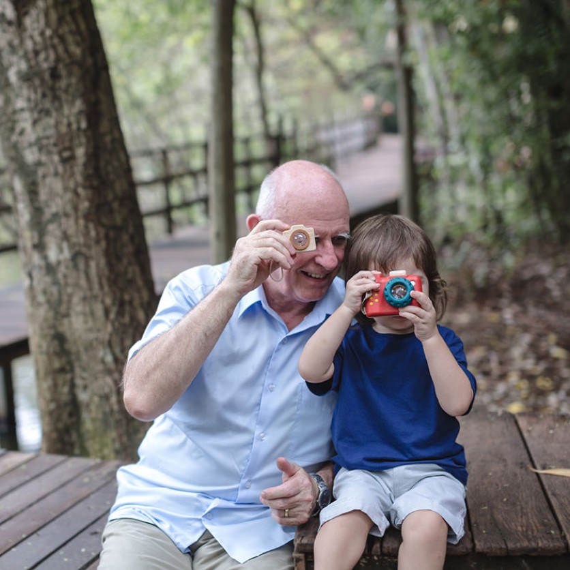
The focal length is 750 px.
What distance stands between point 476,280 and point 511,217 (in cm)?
145

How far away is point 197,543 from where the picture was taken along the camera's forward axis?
233 centimetres

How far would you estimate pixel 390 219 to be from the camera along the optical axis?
2.30 meters

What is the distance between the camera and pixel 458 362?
2.18 meters

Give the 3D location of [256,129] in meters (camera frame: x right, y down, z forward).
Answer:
(-0.94, -5.16, 24.72)

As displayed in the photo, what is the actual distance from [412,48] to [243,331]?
8.61m

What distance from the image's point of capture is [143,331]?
3.73 m

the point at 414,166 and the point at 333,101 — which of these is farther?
the point at 333,101

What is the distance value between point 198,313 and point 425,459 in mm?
785

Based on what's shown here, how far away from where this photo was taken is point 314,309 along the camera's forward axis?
243 cm

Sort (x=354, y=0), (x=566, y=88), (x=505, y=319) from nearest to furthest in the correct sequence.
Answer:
(x=505, y=319), (x=566, y=88), (x=354, y=0)

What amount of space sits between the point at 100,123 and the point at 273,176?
143 cm

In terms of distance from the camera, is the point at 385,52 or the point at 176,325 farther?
the point at 385,52

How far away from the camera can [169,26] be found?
14.5m

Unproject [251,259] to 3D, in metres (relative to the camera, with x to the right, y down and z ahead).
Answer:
(-0.10, -0.07, 2.14)

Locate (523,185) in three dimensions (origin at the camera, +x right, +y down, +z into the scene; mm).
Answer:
(2967, -1232, 9273)

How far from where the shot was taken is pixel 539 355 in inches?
256

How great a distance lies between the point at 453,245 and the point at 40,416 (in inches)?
308

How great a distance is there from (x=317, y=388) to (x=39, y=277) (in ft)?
6.25

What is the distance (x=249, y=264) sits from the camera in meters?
2.15

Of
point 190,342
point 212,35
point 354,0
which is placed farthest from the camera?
point 354,0

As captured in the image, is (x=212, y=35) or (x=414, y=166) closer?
(x=212, y=35)

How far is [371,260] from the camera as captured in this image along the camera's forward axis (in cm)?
225
